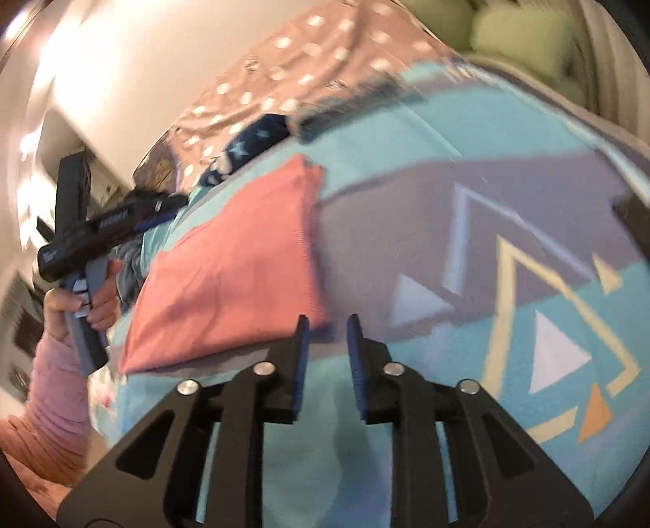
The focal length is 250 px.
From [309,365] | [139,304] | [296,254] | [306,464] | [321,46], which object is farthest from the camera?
[321,46]

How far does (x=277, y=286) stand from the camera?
0.654 ft

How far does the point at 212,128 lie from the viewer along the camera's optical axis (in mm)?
1077

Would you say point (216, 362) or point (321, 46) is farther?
point (321, 46)

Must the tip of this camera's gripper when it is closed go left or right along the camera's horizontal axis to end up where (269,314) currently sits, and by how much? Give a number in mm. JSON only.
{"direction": "left", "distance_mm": 45}

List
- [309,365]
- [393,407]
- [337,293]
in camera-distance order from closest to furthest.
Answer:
[393,407], [309,365], [337,293]

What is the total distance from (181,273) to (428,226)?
0.328 meters

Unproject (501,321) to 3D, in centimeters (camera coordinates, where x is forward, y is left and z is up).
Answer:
(10.9, -9.6, -3.5)

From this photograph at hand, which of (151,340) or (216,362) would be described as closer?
(216,362)

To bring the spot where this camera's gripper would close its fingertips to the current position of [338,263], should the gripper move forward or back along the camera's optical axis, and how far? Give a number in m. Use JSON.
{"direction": "forward", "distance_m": 0.060}

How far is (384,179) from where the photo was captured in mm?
230

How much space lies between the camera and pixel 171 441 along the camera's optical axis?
0.042 meters

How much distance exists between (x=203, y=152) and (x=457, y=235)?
1.311m

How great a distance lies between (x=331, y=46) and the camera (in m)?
0.803

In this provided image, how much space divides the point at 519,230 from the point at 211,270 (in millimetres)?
309

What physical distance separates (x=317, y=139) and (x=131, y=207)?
0.308m

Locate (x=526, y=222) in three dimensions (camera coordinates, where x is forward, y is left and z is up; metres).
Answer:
(0.137, -0.146, 0.025)

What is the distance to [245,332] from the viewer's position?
0.189 m

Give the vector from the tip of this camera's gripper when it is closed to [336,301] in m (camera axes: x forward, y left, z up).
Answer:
(0.039, -0.006, 0.006)

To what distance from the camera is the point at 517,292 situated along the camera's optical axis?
0.113 m

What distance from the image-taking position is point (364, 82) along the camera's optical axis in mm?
385

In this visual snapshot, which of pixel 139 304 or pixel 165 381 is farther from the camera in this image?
pixel 139 304

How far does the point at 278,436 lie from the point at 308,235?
161 millimetres

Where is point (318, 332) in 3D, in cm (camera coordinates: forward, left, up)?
(16.1, 0.5, -5.0)

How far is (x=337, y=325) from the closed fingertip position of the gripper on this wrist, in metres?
0.028

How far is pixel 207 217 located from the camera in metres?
0.452

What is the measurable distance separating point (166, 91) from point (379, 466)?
1812 millimetres
